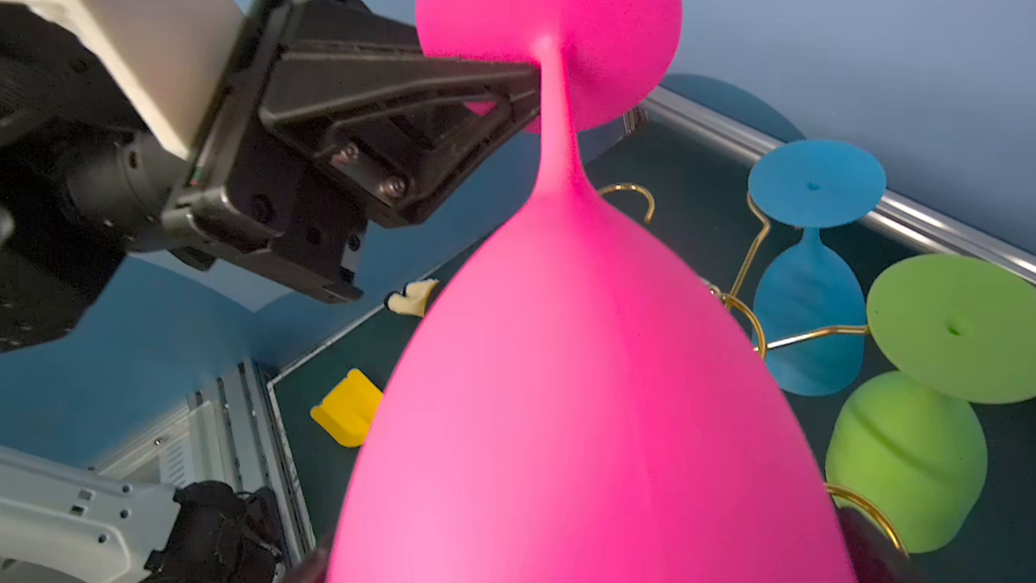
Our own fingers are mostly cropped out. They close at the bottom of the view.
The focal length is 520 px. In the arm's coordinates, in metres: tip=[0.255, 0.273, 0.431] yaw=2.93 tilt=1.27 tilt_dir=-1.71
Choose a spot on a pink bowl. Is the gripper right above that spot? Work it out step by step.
Pink bowl: at (582, 462)
Going straight down, the gripper lands at: (582, 539)
Offset right in the picture: about 0.008 m
Offset up in the picture: about -0.005 m, after correcting for the viewing angle (in raw pixels, the point is above the landing spot)
Picture right, in the arm's axes = (cos(yaw), sin(yaw)) = (cos(2.93), sin(2.93)) = (-0.978, 0.210)
Picture up, in the arm's axes = (-sin(yaw), cos(yaw)) = (-0.210, -0.978)
Move = offset right * picture right + offset up * picture up = 0.008 * (-0.978, 0.210) + (-0.005) * (-0.210, -0.978) = (-0.007, 0.007) m
Goal = tip + move = (0.255, 0.273) + (-0.007, 0.007) = (0.248, 0.280) m
Distance to move = sqrt((-0.007)^2 + 0.007^2) = 0.010 m
Lined up (within 0.02 m)? 0.010 < 0.02, so yes
